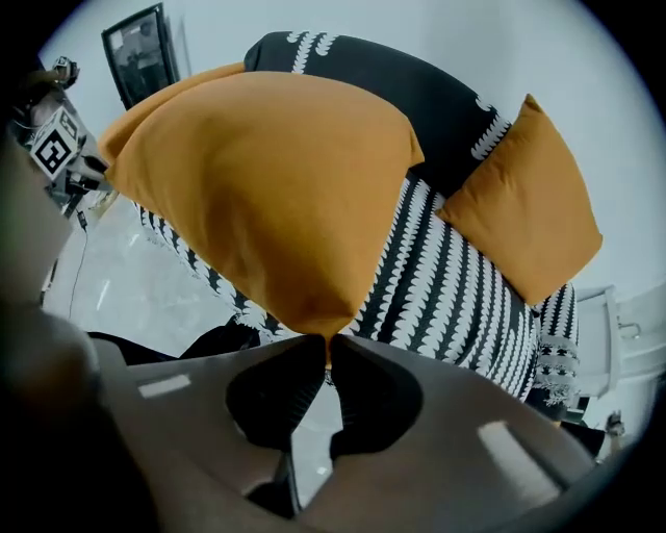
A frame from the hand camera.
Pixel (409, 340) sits 9.4 in from the camera.
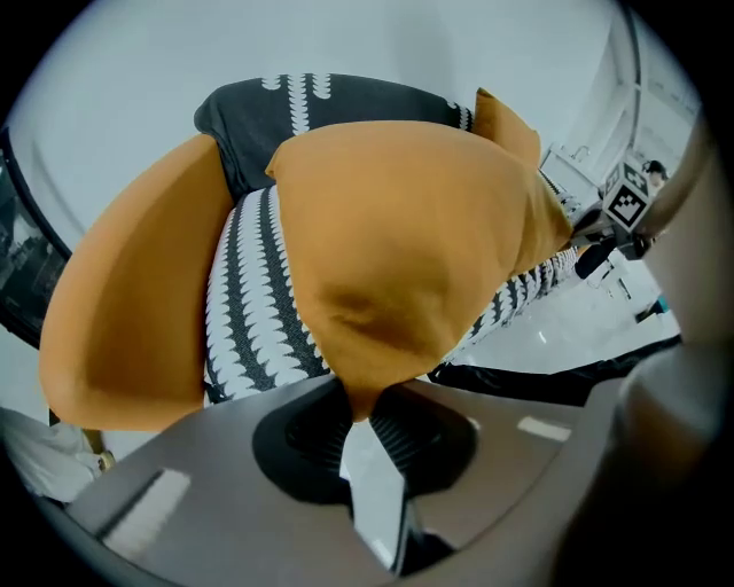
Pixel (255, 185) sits 15.6 in from the camera.
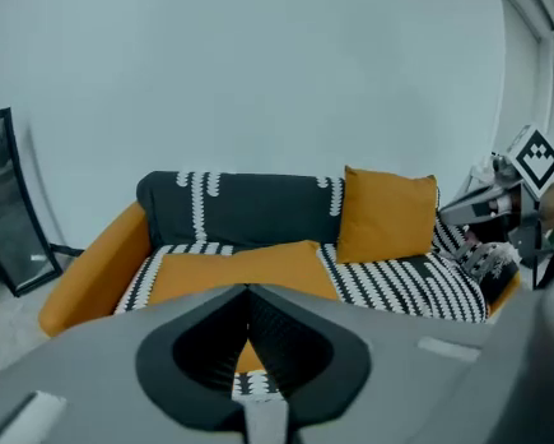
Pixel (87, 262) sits 15.5 in from the camera.
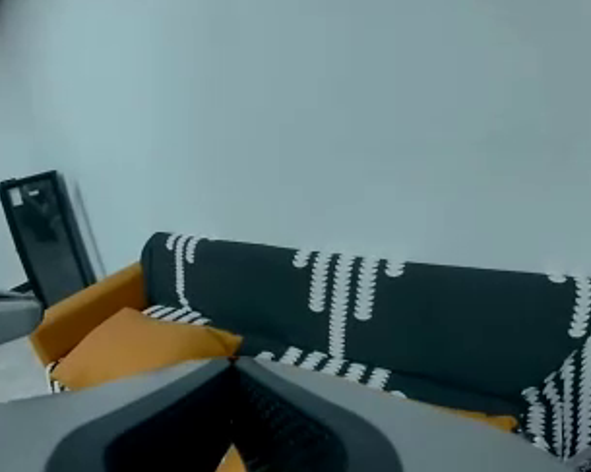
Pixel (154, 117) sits 39.0 in from the camera.
